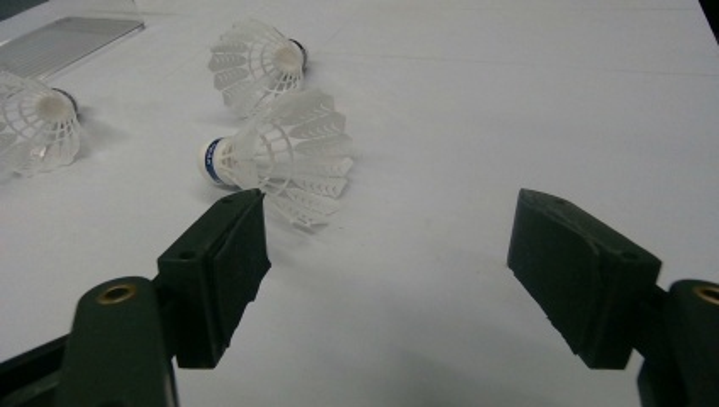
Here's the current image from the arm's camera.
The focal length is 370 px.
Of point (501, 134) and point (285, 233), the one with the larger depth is point (501, 134).
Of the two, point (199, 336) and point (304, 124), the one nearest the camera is point (199, 336).
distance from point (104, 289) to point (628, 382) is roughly 0.147 meters
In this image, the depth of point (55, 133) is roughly 0.252 meters.
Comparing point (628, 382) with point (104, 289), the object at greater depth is point (628, 382).
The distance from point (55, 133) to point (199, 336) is 0.267 meters.
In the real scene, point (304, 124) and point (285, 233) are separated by 0.055 meters, point to point.
